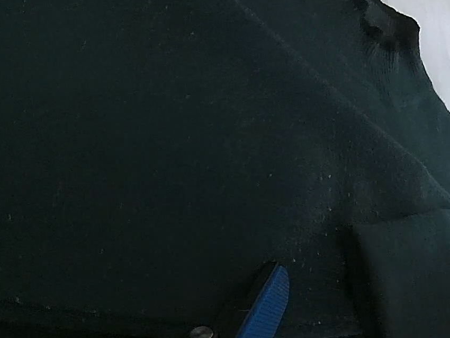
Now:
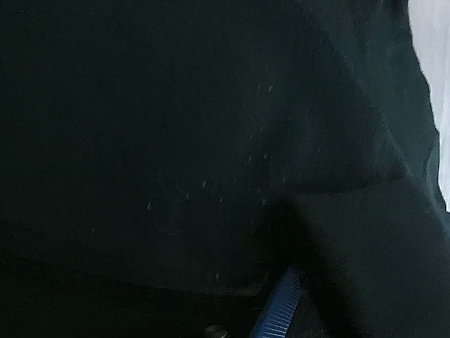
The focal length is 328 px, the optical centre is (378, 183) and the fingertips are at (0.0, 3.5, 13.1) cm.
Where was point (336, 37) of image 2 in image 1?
[367, 111]
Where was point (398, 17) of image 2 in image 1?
[415, 70]
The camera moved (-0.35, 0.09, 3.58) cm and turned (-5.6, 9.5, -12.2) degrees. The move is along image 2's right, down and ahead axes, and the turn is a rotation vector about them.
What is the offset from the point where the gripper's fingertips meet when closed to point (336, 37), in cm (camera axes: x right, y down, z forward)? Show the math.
Match in image 1: (367, 111)
Lens distortion: too large to triangulate
Estimated depth ≈ 14.7 cm
Right of the camera ≈ -2.1 cm
Down from the camera ≈ -7.0 cm
Offset = (right, down, depth) - fingertips = (-2.1, -7.0, 14.7) - (0.0, 3.5, 13.1) = (-2.1, -10.5, 1.6) cm
Would the fingertips close on that exact spot? no
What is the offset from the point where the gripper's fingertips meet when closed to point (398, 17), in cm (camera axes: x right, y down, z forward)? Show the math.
Match in image 1: (415, 70)
Lens distortion: too large to triangulate
Estimated depth ≈ 21.7 cm
Right of the camera ≈ 1.4 cm
Down from the camera ≈ -12.1 cm
Offset = (right, down, depth) - fingertips = (1.4, -12.1, 21.7) - (0.0, 3.5, 13.1) = (1.4, -15.6, 8.6) cm
Would the fingertips close on that exact spot? no
